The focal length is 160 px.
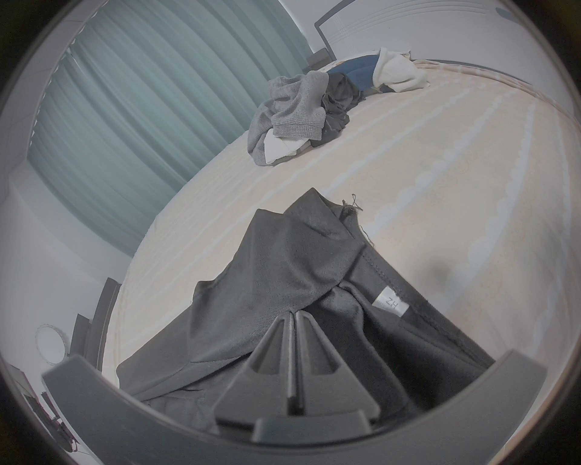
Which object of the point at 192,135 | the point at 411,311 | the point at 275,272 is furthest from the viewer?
the point at 192,135

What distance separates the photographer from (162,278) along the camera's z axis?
0.301m

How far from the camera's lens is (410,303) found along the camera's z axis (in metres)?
0.077

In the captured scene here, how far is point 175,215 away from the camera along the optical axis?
22.72 inches

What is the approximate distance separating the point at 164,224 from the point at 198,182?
275 mm

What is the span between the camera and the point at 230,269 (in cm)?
18.1

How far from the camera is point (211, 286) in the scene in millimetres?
182

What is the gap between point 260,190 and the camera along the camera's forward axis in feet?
0.881

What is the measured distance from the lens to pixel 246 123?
1.186 meters

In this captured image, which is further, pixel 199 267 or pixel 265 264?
pixel 199 267

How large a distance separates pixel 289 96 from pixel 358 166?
19.0 centimetres

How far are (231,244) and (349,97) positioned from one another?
0.424m

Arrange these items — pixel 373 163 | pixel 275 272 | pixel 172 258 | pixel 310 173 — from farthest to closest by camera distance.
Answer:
pixel 172 258
pixel 310 173
pixel 373 163
pixel 275 272

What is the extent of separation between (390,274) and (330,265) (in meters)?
0.044

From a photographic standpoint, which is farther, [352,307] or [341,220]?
[341,220]

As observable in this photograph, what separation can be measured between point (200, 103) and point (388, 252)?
5.259ft

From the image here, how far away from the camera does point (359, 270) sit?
105 millimetres

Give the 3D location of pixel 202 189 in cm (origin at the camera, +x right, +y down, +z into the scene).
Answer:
(-34.1, -16.7, 54.7)

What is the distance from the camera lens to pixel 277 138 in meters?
0.267

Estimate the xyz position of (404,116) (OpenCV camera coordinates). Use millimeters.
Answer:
(194, -197, 189)

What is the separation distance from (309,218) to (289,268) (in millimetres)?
55

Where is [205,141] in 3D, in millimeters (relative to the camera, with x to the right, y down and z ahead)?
(-757, -817, 1173)
